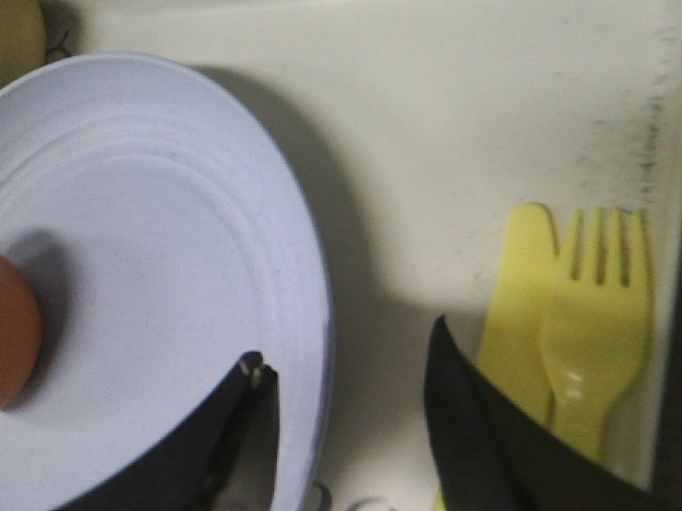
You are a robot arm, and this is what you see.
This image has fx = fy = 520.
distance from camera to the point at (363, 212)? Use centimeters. Somewhere near 17.1 cm.
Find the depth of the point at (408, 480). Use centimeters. Its depth is about 15.1 cm.
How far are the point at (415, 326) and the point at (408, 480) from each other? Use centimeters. About 4.3 cm, straight-line.
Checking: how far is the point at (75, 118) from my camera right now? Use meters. Close to 0.223 m.
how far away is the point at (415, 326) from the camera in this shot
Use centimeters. The camera is 15.8 cm from the point at (415, 326).
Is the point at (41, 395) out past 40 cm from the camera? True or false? False
